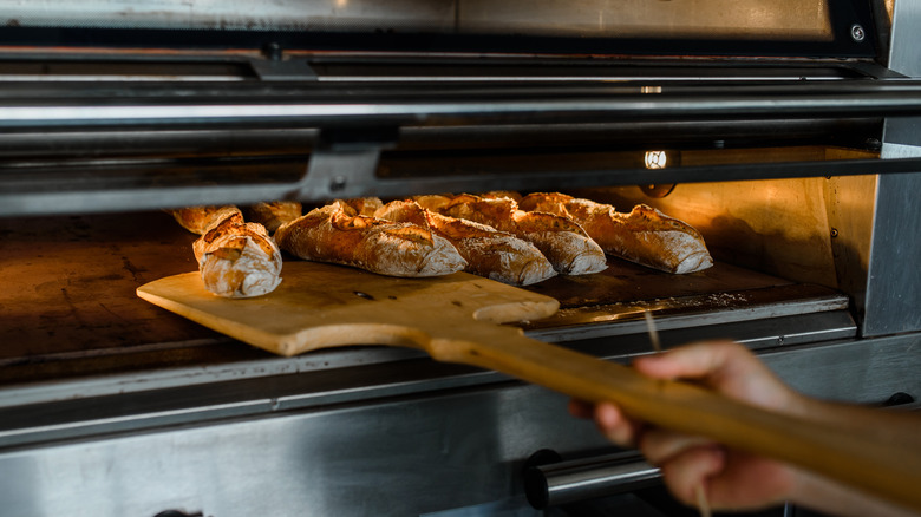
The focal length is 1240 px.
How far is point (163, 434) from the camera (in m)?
1.033
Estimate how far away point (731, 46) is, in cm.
125.6
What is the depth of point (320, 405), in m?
1.086
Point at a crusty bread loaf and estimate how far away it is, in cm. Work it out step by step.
Position in the image: (632, 233)
Edges: (526, 197), (712, 261)
Size in the image = √((712 − 526)² + (261 − 197)²) = 197 px
True size ≈ 23.0 cm
Distance = focal length × true size ÷ size in the image = 1240 × 23.0 ÷ 197 = 144.8 cm
